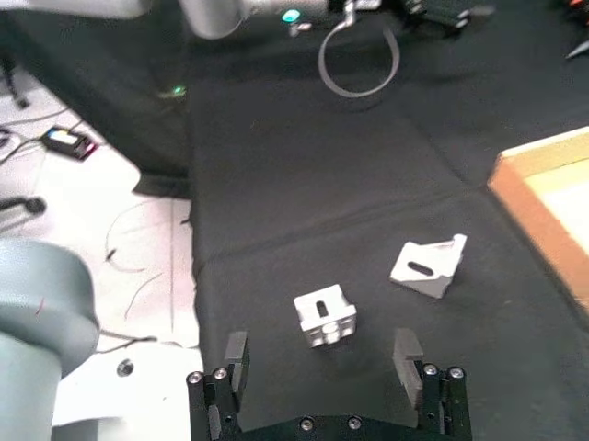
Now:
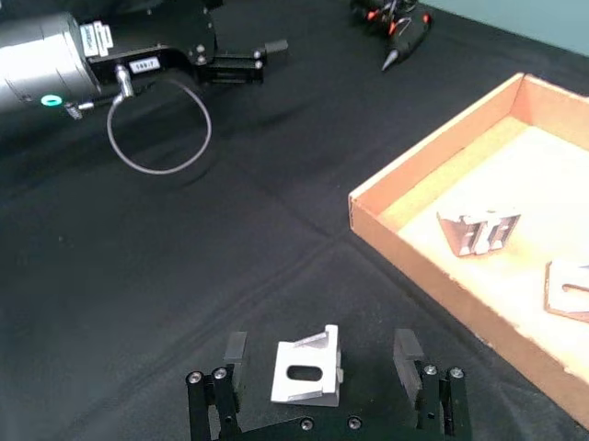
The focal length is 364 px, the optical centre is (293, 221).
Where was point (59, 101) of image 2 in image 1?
[294, 18]
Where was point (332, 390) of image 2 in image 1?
[447, 275]
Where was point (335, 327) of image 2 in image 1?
[463, 237]
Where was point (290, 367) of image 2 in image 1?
[410, 262]
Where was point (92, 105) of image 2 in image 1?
[310, 27]
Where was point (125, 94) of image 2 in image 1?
[347, 23]
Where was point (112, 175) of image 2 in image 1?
[298, 89]
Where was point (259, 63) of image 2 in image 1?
[461, 23]
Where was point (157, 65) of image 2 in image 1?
[377, 5]
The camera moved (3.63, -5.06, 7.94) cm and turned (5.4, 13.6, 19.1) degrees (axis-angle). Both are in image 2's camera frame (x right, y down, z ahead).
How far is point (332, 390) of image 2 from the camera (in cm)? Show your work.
Match in image 1: (447, 275)
Lens distortion: small
With the camera's turn undone = (447, 275) rotated by (-5.4, -13.6, -19.1) degrees = (369, 268)
Disparity in y = 268 − 390 = -122 px
Pixels from centre = 268 − 221 = 47 px
Depth = (focal length × move down − pixels from centre × move ahead) / disparity = (364 × (-5.06) − 47 × 7.94) / (-122) = (-1841.84 − 373.18) / (-122) = -2215.02 / (-122) = 18.2 cm
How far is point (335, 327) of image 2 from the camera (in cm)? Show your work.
Match in image 1: (463, 237)
Lens distortion: small
With the camera's turn undone = (463, 237) rotated by (-5.4, -13.6, -19.1) degrees = (370, 230)
Disparity in y = 230 − 327 = -97 px
Pixels from centre = 230 − 221 = 9 px
Depth = (focal length × move down − pixels from centre × move ahead) / disparity = (364 × (-5.06) − 9 × 7.94) / (-97) = (-1841.84 − 71.46) / (-97) = -1913.3 / (-97) = 19.7 cm
